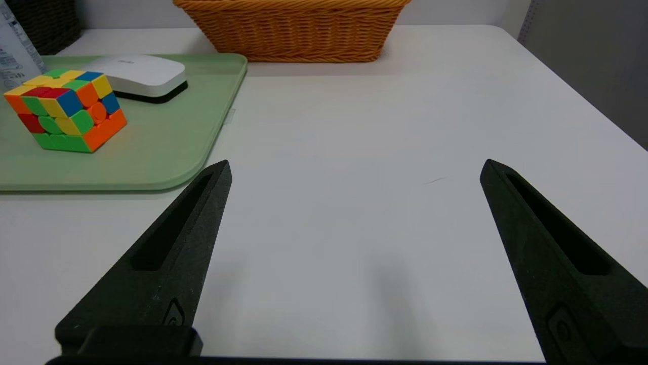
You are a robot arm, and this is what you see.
Depth reading at point column 488, row 44? Use a full sentence.
From the viewpoint of this photo, point column 488, row 44 is 19.7 in away.
Which is further into the scene, point column 442, row 316 or point column 141, row 253? Use a full sentence.
Of point column 442, row 316 and point column 141, row 253, the more remote from the camera is point column 442, row 316.
the depth at point column 314, row 326? Use a full sentence.
Point column 314, row 326 has a depth from the camera of 7.3 in.
Depth estimate for point column 153, row 93, please. Use a full sentence.
The camera sees point column 153, row 93 at a depth of 14.2 in.
which of point column 263, row 312 and point column 615, row 106 does the camera see from farther away
Use a full sentence.
Of point column 263, row 312 and point column 615, row 106, the camera is farther from point column 615, row 106.
How far does point column 263, row 312 sit from point column 153, row 93? Reply in plain English.
Straight-line distance, point column 153, row 93 to point column 263, row 312: 11.3 in.
Now find how far point column 442, row 316 is from point column 314, row 326. Use a full sentence.
Going straight from point column 314, row 326 to point column 442, row 316 covers 2.9 in.
